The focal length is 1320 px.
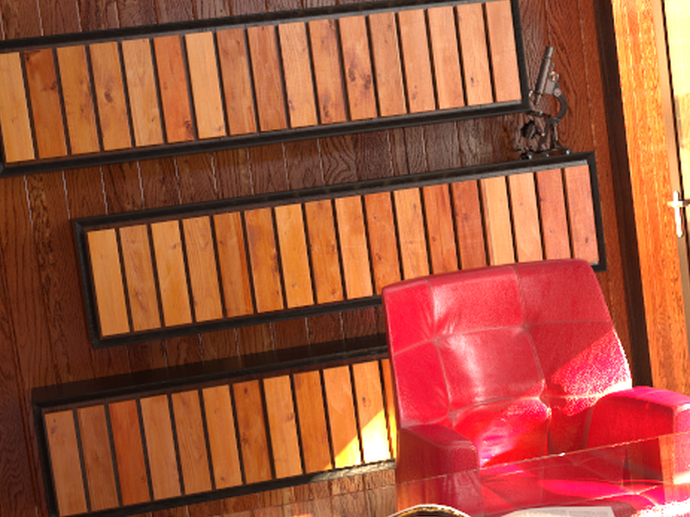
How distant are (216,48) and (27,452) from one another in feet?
4.62

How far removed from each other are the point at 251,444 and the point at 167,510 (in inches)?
18.6

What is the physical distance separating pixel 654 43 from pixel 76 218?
284 centimetres

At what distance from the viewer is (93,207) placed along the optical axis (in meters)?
4.19

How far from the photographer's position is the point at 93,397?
3.92m

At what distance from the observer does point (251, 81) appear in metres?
3.99

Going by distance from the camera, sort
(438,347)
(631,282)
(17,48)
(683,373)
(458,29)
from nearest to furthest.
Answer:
(438,347) < (17,48) < (458,29) < (631,282) < (683,373)

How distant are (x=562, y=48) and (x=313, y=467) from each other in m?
1.66

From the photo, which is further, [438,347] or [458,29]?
[458,29]

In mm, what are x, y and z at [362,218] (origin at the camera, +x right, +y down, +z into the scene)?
(54, -123, 4060)

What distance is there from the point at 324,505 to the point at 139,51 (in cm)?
186

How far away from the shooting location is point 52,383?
165 inches

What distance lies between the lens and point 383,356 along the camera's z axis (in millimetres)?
4124

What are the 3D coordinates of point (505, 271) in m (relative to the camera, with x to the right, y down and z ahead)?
(0.41, 0.03, 3.39)

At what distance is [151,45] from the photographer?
12.9 feet

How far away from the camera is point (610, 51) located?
14.9 feet

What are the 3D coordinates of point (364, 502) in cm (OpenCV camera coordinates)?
(4, 46, 247)

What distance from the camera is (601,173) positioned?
4.57 meters

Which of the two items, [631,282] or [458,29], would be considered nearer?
[458,29]

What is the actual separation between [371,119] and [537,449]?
1213mm

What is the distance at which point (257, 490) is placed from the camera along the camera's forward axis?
4.04 meters

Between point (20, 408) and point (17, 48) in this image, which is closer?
point (17, 48)

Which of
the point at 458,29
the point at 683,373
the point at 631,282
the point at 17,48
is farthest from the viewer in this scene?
the point at 683,373
